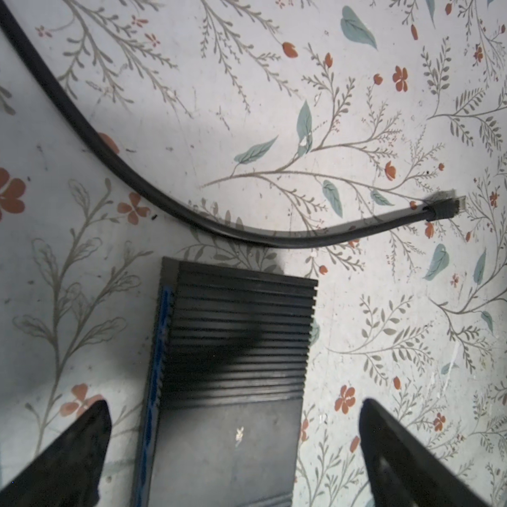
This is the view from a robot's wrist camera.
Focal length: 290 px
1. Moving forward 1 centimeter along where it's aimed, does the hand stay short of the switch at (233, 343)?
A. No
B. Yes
B. Yes
